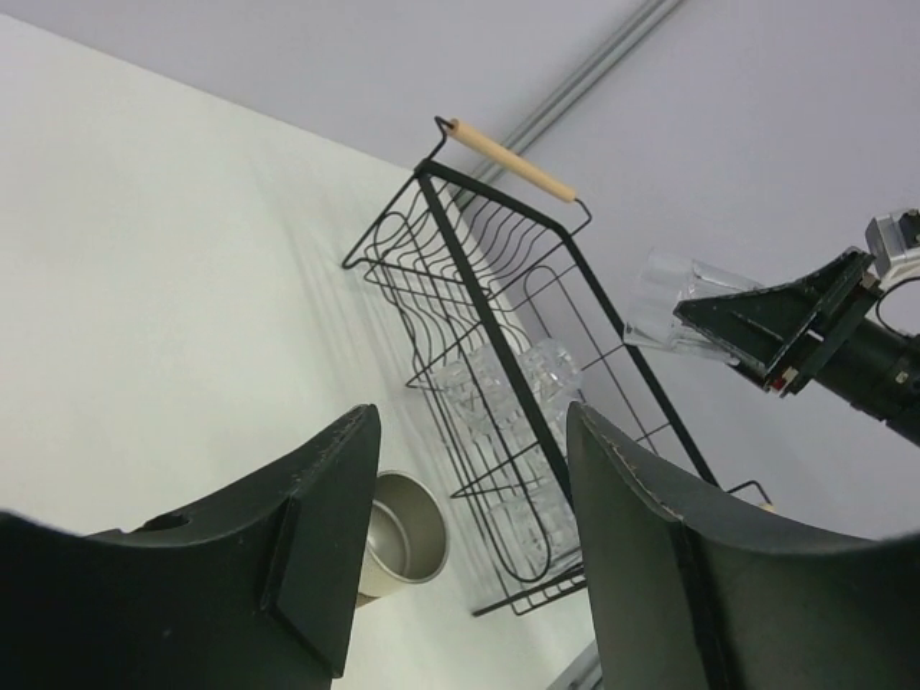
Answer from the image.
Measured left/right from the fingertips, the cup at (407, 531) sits 0.05 meters left.
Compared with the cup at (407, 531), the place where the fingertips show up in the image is higher.
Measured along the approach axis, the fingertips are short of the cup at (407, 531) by 0.08 meters.
